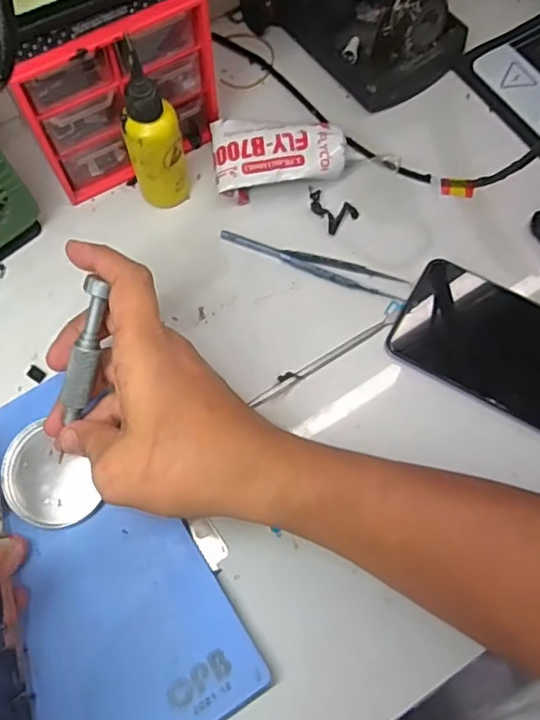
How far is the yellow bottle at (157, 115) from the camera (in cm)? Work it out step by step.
Opposite edges: (128, 37), (162, 208)
True size across the view ≈ 11.5 cm
Size in the image = √((162 − 128)² + (208 − 37)²) = 174 px
Focal length ≈ 610 px
Distance from the camera = focal length × true size / size in the image = 610 × 11.5 / 174 = 40.3 cm
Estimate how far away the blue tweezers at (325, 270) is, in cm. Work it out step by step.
Opposite edges: (222, 231), (407, 283)
True size across the view ≈ 13.4 cm
Size in the image = √((407 − 222)² + (283 − 231)²) = 192 px
Distance from the camera = focal length × true size / size in the image = 610 × 13.4 / 192 = 42.6 cm
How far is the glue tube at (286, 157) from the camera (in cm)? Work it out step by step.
Opposite edges: (213, 158), (346, 144)
True size across the view ≈ 9.7 cm
Size in the image = √((346 − 213)² + (158 − 144)²) = 134 px
Distance from the camera = focal length × true size / size in the image = 610 × 9.7 / 134 = 44.2 cm
